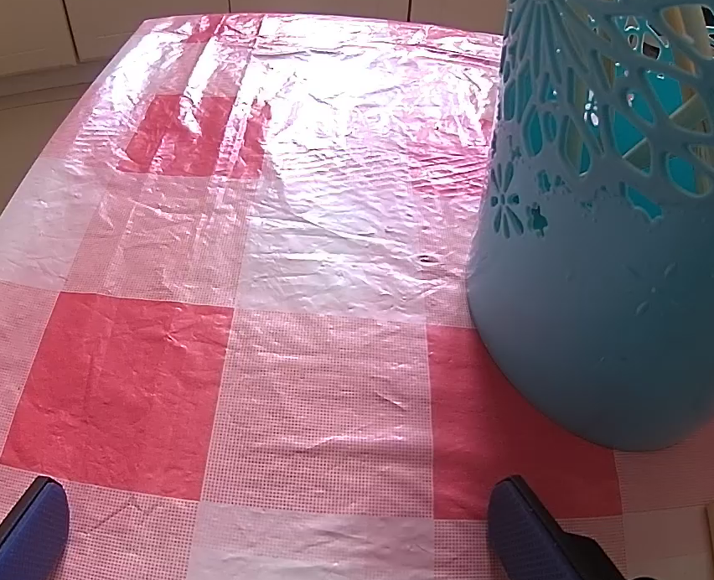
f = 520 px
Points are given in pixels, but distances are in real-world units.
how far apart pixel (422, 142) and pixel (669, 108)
0.142 metres

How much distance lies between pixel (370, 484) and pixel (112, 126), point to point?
0.168 metres

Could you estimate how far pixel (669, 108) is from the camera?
0.065 metres

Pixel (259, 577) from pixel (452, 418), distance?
0.061 metres

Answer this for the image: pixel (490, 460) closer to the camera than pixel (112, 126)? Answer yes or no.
yes

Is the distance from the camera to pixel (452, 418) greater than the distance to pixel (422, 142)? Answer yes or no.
no

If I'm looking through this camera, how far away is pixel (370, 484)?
0.113 metres

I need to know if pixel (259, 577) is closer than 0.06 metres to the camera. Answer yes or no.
no

